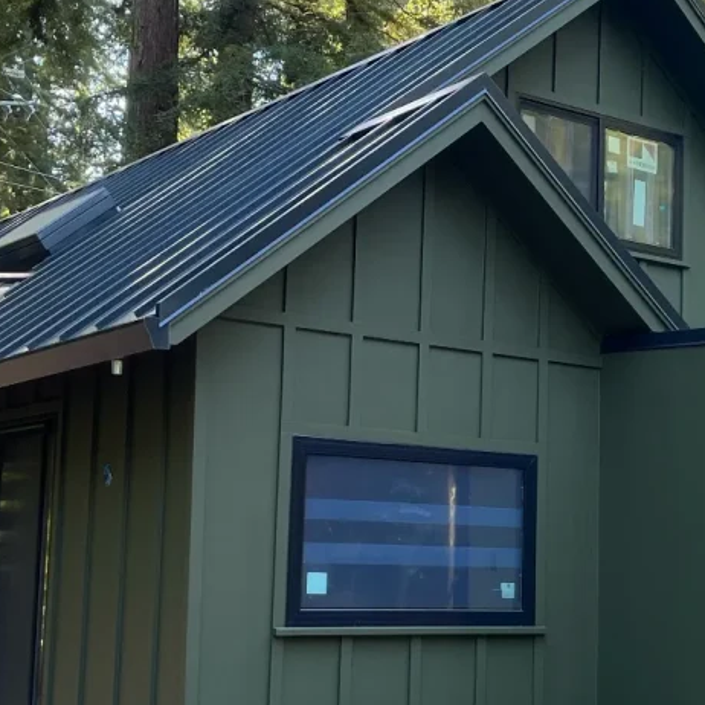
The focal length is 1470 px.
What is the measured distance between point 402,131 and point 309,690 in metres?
2.43

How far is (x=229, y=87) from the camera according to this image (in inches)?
620

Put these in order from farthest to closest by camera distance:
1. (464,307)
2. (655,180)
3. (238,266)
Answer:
(655,180) > (464,307) > (238,266)

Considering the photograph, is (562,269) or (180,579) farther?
(562,269)

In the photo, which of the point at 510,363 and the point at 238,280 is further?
the point at 510,363

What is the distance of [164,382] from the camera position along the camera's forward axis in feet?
21.0

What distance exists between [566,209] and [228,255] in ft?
6.11

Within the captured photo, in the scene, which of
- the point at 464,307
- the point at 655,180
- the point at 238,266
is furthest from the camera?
the point at 655,180

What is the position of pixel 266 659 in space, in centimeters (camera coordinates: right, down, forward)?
(-35, 127, 617)

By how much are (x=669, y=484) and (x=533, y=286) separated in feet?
3.86

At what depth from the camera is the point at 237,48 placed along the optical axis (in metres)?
15.9

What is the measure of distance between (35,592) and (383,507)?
196cm

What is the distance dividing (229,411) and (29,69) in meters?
13.3

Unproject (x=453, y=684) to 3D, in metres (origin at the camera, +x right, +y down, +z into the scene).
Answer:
(0.46, 1.51, 6.70)

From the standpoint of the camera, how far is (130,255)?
7.28 metres

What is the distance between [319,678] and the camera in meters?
6.31

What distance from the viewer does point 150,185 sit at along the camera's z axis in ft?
31.1

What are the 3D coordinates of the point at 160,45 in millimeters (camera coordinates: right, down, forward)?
(-2086, -3379, 16470)

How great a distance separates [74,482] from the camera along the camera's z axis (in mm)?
7085

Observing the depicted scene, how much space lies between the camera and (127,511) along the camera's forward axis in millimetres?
6585

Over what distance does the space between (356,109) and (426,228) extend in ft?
5.52

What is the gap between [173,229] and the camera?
7366 mm

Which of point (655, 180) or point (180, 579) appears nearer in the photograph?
point (180, 579)
